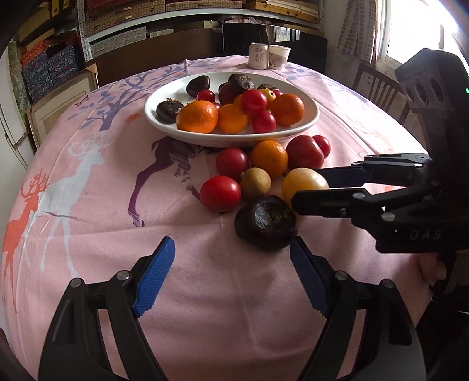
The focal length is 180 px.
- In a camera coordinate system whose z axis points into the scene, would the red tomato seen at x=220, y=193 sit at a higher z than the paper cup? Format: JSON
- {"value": "no"}
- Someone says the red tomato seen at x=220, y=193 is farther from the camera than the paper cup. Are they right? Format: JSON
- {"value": "no"}
